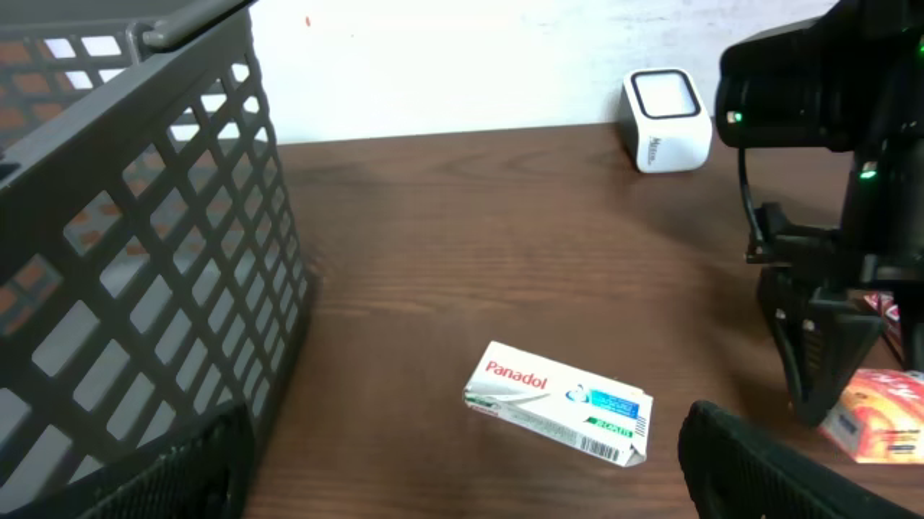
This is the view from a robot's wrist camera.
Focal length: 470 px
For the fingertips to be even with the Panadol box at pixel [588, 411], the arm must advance 17.7 cm.
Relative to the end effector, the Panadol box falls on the right.
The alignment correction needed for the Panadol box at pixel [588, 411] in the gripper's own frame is 8.6 cm right and 16.7 cm down.
